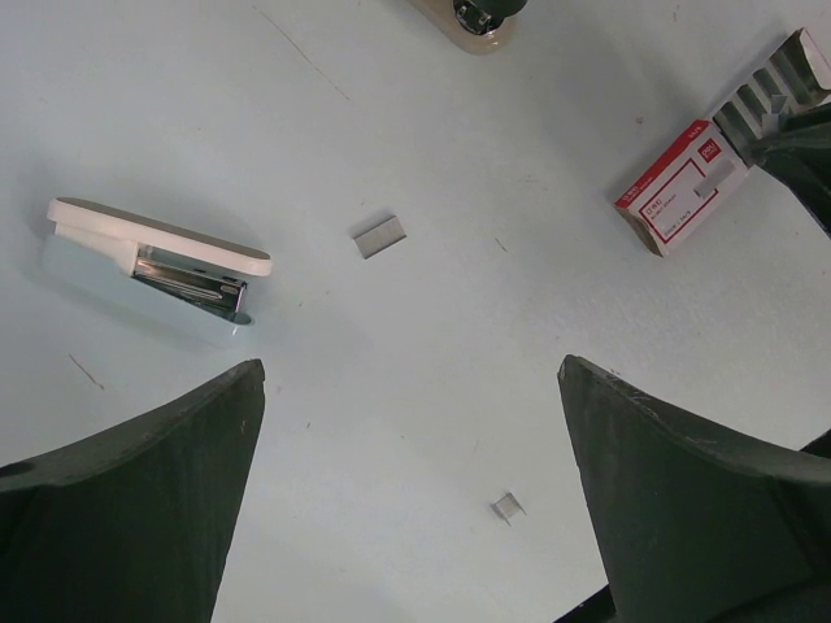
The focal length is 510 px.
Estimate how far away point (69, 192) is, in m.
0.258
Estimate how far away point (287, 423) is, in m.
0.293
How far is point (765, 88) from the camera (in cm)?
28.3
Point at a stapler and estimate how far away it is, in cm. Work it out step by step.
Location: (183, 278)
Edges: (138, 311), (164, 223)
Size in pixels = √((164 − 138)² + (311 − 223)²) = 92 px
Real size ≈ 4.6 cm
Depth = focal length × real size ÷ size in pixels = 510 × 4.6 ÷ 92 = 25.5 cm
